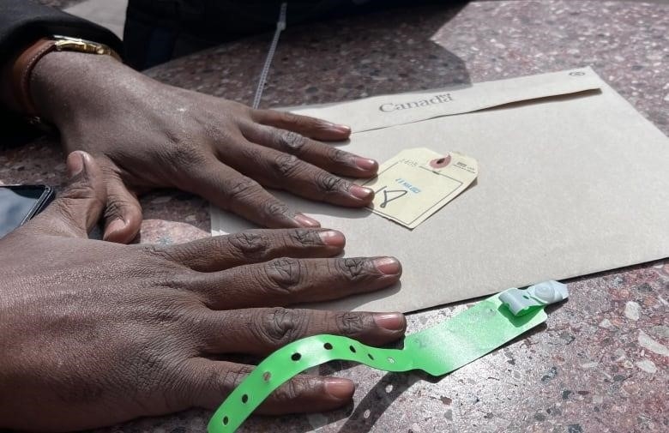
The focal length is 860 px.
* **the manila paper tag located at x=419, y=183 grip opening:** 0.039 m
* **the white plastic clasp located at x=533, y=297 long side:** 0.031 m
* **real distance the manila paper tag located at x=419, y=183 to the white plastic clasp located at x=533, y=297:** 0.104 m
